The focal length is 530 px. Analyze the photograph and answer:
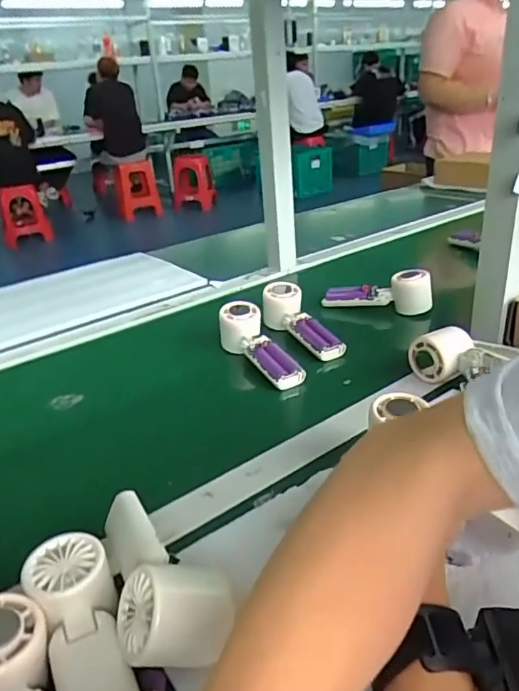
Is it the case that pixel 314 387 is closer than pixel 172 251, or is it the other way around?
pixel 314 387

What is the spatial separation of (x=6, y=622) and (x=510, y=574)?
1.112ft

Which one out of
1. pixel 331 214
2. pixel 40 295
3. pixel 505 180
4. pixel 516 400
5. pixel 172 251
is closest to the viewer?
pixel 516 400

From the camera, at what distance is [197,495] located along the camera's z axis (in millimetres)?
491

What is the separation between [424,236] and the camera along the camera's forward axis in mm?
1233

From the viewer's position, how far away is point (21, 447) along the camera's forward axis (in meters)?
0.655

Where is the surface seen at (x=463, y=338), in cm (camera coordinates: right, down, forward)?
(23.6, -0.8, 61.6)

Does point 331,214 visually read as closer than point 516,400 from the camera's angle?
No

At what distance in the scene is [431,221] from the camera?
1263mm

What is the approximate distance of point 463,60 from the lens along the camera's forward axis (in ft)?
5.818

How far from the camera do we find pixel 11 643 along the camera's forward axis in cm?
31.5

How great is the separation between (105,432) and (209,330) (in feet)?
0.776

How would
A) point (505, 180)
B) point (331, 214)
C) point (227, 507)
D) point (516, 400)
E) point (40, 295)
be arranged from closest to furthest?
point (516, 400), point (227, 507), point (505, 180), point (40, 295), point (331, 214)

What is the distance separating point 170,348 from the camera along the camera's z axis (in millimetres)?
788

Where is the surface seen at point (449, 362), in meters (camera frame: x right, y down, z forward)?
(0.215, 0.020, 0.605)

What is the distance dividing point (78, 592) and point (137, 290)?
2.276 feet

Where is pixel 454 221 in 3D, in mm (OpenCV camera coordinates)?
(475, -301, 1299)

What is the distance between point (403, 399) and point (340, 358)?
227 millimetres

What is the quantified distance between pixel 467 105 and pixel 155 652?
1962 millimetres

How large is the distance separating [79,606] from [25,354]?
1.686 feet

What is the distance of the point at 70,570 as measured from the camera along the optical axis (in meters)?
0.358

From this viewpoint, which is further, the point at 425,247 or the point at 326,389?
the point at 425,247

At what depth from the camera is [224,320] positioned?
2.370 feet
